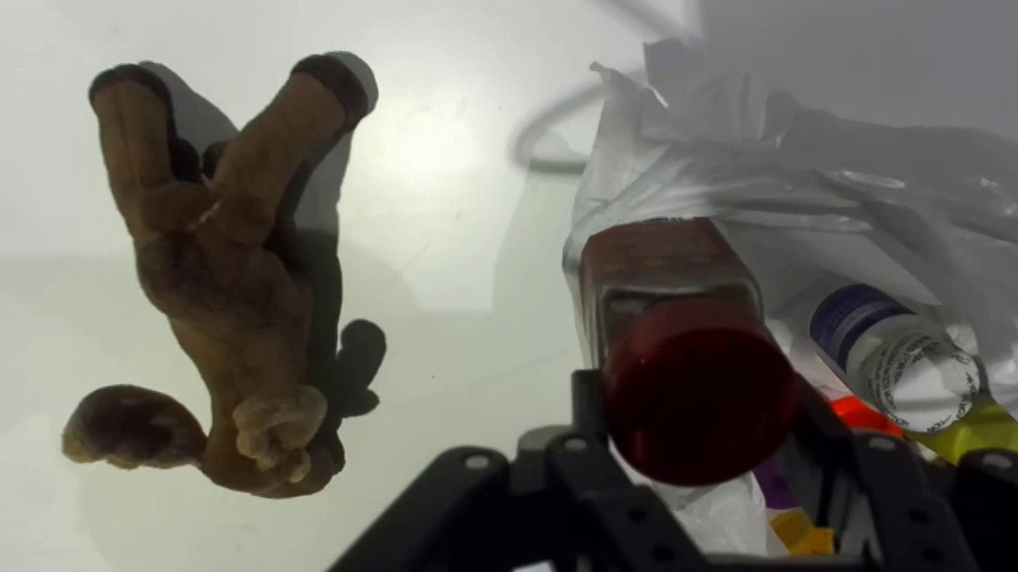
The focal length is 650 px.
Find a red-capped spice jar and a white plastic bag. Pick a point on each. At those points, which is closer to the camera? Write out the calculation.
Red-capped spice jar: pixel (699, 400), depth ≈ 14.7 cm
White plastic bag: pixel (936, 211), depth ≈ 31.1 cm
Compare the depths: 14.7 < 31.1
Closer to the camera: red-capped spice jar
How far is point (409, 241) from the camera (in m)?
0.333
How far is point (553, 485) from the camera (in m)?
0.118
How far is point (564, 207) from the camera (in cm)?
32.6
